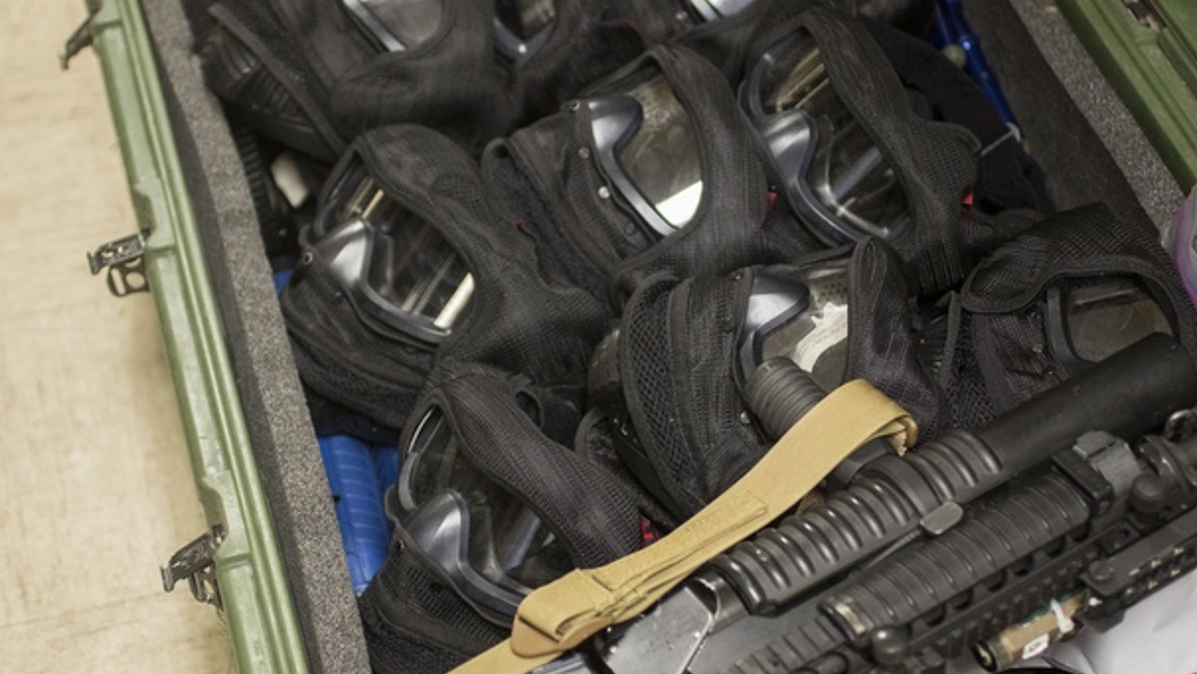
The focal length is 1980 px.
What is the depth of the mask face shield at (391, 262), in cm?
173.5
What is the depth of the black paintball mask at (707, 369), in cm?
156.7
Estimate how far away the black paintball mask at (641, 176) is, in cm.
171.9
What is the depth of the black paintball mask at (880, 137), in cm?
171.0
